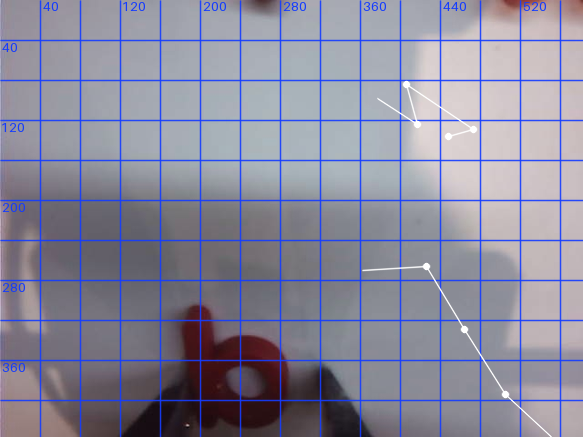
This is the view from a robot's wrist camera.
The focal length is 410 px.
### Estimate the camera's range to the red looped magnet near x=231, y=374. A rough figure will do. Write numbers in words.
four inches

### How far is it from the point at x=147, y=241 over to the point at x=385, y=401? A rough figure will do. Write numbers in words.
three inches

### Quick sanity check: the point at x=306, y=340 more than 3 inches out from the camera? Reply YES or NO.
YES

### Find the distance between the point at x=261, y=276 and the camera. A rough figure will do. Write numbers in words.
three inches

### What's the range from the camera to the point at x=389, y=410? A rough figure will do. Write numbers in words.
four inches

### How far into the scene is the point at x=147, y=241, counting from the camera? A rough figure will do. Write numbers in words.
three inches

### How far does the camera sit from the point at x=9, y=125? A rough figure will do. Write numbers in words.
three inches

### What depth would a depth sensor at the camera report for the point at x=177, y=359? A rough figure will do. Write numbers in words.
four inches

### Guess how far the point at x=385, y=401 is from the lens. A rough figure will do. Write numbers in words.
four inches

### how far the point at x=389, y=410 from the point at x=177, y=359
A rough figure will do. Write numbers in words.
two inches

